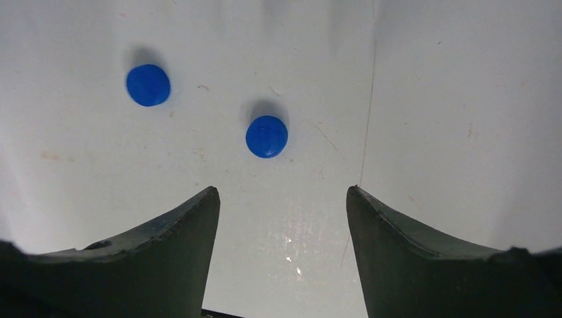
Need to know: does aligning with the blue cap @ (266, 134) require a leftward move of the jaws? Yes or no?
Yes
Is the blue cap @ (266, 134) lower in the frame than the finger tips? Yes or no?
No
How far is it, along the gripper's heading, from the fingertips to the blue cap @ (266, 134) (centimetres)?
7
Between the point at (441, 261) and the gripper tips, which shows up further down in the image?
The point at (441, 261)
